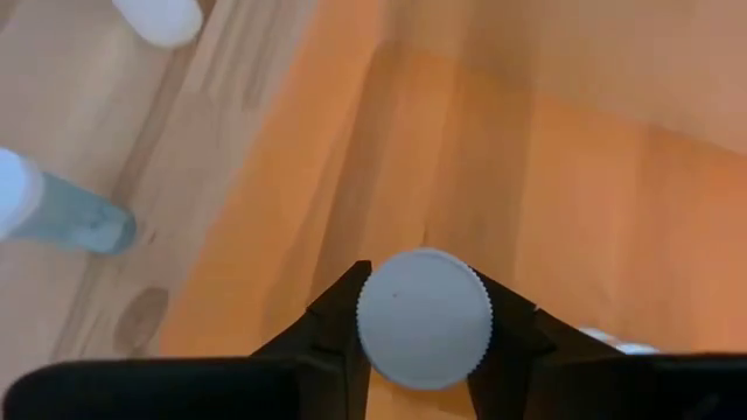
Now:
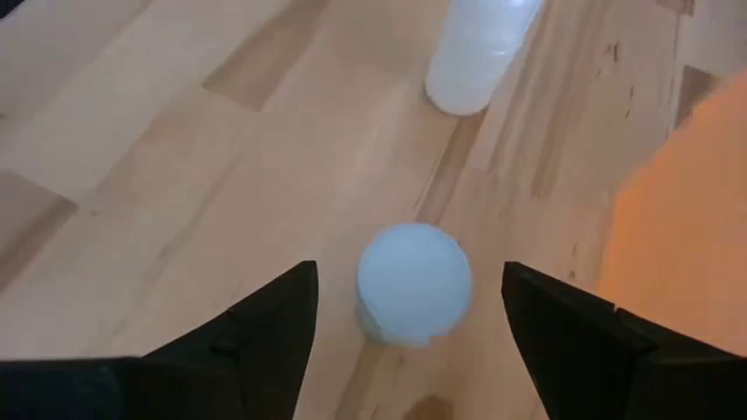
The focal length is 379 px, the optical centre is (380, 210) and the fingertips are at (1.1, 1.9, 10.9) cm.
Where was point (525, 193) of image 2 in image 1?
[237, 106]
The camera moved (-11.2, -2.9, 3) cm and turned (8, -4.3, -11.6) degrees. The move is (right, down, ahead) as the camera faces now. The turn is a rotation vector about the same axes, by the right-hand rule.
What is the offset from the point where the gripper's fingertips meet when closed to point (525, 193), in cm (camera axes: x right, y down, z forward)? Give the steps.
Same point in image 1: (237, 106)
Lens distortion: small
Corrected for the turn = (237, 106) rotated by (-8, 4.3, 11.6) degrees = (290, 140)
Disparity in x = 290 - 525 = -235 px
Pixels from centre = 290 - 380 = -90 px
Depth = (focal length * move right - pixels from centre * move ahead) / disparity = (379 * (-11.2) - (-90) * 3) / (-235) = (-4244.8 - (-270)) / (-235) = -3974.8 / (-235) = 16.9 cm
Right of the camera = (x - centre x) * depth / focal length = (525 - 380) * 16.9 / 379 = 6.5 cm
Down from the camera = (y - centre y) * depth / focal length = (193 - 210) * 16.9 / 379 = -0.8 cm
From the fingertips = (right, down, depth) - fingertips = (6.5, -0.8, 16.9) - (1.1, 1.9, 10.9) = (5.4, -2.7, 6.0) cm
Would closing now pinch that exact spot? no
